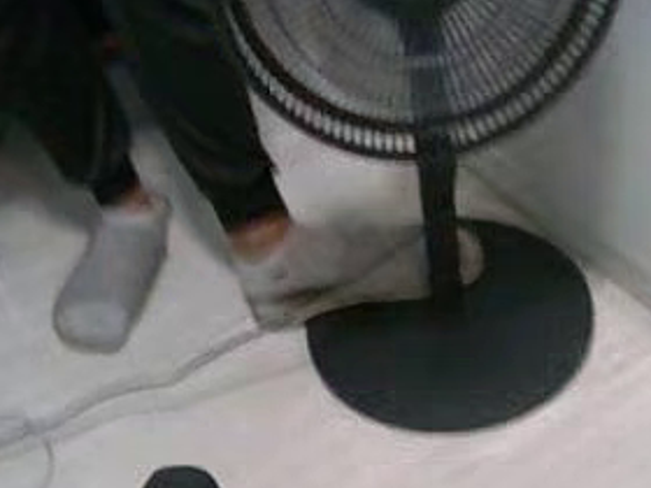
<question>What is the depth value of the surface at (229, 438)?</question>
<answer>~1001 mm</answer>
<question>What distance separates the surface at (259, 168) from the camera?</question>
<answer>~1048 mm</answer>
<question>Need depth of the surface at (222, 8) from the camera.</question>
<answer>~757 mm</answer>
